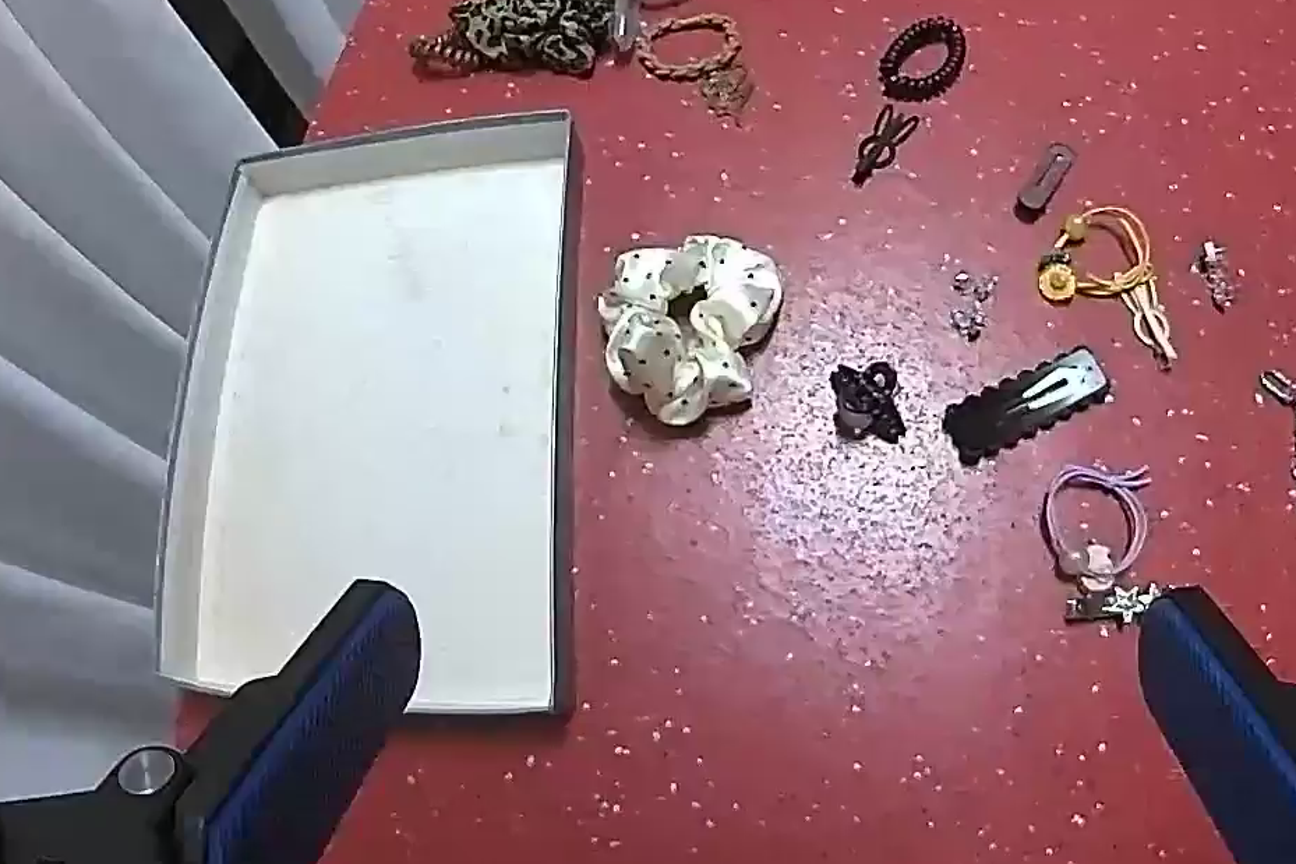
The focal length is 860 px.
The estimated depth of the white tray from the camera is 39.3 centimetres.
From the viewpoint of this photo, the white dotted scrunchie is 37.1 centimetres away.
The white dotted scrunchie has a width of 7.2 centimetres.
